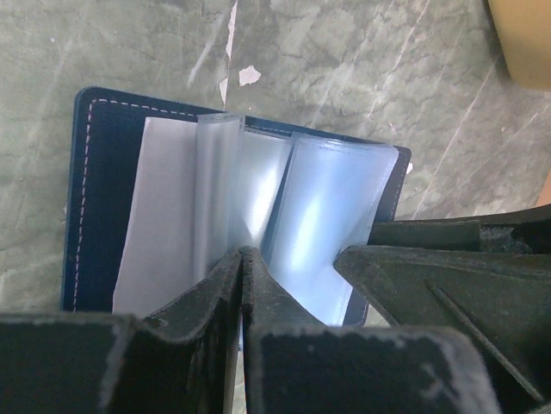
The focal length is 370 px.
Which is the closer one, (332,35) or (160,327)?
(160,327)

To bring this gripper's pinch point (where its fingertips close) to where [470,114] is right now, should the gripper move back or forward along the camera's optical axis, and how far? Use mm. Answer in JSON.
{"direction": "forward", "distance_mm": 74}

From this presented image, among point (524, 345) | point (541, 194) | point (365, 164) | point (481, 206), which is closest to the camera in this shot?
point (524, 345)

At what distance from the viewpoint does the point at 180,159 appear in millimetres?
120

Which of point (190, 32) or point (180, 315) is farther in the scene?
point (190, 32)

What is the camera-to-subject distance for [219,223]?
0.129 meters

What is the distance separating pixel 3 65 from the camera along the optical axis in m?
0.088

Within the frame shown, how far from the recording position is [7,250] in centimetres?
10.2

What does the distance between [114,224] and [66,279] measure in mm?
23

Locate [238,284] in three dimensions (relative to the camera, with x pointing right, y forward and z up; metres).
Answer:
(-0.012, 0.116, -0.024)

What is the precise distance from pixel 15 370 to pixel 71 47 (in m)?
0.093

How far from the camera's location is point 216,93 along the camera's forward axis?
0.125 m

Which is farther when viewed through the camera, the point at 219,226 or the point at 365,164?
the point at 365,164

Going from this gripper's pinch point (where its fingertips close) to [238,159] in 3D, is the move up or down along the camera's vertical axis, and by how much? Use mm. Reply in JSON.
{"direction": "up", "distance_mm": 35}

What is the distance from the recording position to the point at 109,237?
0.116 m

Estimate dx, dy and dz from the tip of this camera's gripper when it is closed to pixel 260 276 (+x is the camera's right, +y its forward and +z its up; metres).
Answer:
(0.009, -0.040, -0.002)

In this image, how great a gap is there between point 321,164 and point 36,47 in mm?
99

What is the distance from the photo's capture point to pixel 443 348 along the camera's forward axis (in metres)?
0.033

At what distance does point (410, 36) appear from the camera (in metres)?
0.171

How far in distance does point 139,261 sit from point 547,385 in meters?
0.140

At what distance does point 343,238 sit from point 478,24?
0.137m

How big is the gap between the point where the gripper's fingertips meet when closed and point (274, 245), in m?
0.014

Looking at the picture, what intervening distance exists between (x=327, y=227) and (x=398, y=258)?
31 millimetres

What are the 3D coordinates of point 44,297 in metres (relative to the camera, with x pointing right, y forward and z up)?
(-0.073, 0.112, -0.028)

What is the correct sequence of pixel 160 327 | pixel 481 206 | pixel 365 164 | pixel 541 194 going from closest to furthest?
pixel 160 327
pixel 365 164
pixel 481 206
pixel 541 194

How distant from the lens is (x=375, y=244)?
0.582 feet

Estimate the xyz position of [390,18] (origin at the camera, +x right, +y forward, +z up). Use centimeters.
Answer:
(4.9, 16.0, 8.0)
